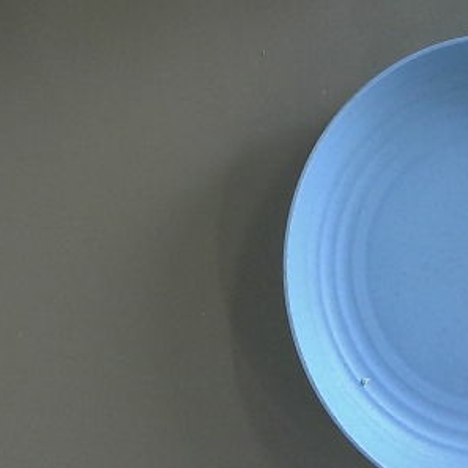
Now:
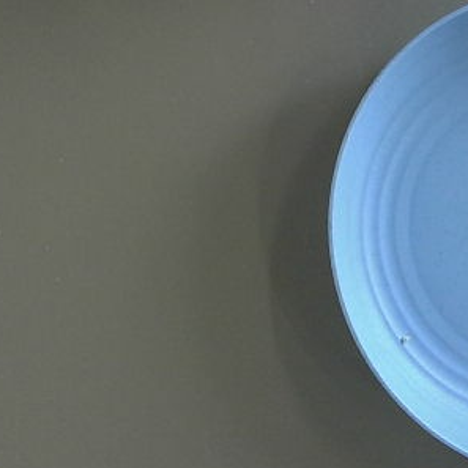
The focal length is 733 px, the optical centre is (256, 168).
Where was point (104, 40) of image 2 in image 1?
[61, 96]
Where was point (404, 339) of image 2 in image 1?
[364, 381]
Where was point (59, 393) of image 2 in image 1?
[24, 448]
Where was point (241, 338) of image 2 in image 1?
[204, 386]
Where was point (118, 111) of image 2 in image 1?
[77, 166]
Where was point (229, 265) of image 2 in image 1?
[190, 314]
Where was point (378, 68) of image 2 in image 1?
[332, 114]
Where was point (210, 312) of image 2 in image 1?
[172, 362]
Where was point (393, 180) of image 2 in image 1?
[348, 225]
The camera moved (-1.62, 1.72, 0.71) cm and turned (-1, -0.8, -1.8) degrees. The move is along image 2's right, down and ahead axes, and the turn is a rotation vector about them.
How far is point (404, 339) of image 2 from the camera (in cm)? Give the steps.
Same point in image 1: (364, 381)
Lens distortion: small
With the camera's turn undone = (364, 381) rotated by (1, 0.8, 1.8) degrees = (367, 371)
Disparity in x = 367 - 404 = -37 px
Pixels from centre = 367 - 256 = 111 px
Depth = (focal length * move right - pixels from centre * move ahead) / disparity = (733 * (-1.62) - 111 * 0.71) / (-37) = (-1187.46 - 78.81) / (-37) = -1266.27 / (-37) = 34.2 cm
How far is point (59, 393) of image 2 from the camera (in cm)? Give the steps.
Same point in image 1: (24, 448)
Lens distortion: small
With the camera's turn undone = (24, 448) rotated by (1, 0.8, 1.8) degrees = (28, 425)
Disparity in y = 425 - 393 = 32 px
Pixels from centre = 425 - 168 = 257 px
Depth = (focal length * move down - pixels from centre * move ahead) / disparity = (733 * 1.72 - 257 * 0.71) / 32 = (1260.76 - 182.47) / 32 = 1078.29 / 32 = 33.7 cm
